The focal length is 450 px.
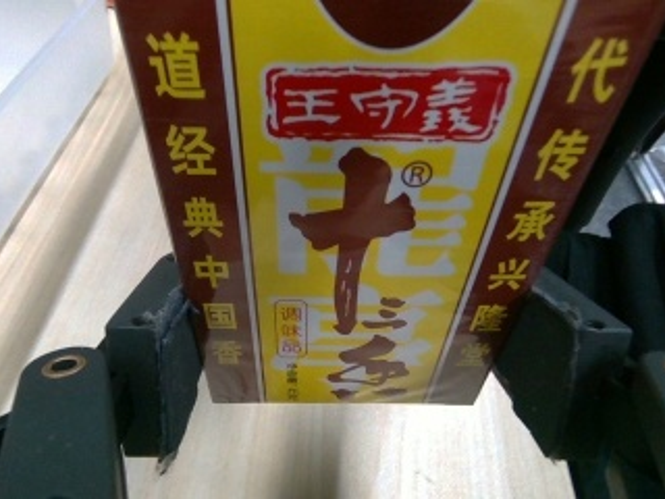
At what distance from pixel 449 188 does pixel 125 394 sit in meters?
0.057

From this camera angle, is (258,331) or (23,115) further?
(23,115)

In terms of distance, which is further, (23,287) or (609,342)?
(23,287)

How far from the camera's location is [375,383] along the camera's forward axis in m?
0.094

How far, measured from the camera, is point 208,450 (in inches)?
5.55

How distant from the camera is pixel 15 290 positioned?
0.162 metres

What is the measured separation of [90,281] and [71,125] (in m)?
0.091

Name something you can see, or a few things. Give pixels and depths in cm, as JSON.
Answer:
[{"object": "box", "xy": [352, 196], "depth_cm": 6.4}]

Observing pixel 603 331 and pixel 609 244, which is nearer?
pixel 603 331

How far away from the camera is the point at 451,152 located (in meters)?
0.060

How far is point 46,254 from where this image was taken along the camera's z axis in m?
0.173

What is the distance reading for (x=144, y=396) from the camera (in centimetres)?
6.9

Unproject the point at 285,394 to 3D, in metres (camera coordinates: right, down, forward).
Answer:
(-0.010, 0.031, 0.096)

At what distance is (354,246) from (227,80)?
31 millimetres

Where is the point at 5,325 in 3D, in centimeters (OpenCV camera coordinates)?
(-11.7, 2.7, 15.3)

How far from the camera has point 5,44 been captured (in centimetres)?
23.2

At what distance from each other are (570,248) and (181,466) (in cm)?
30.0

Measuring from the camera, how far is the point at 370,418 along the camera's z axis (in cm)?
15.6
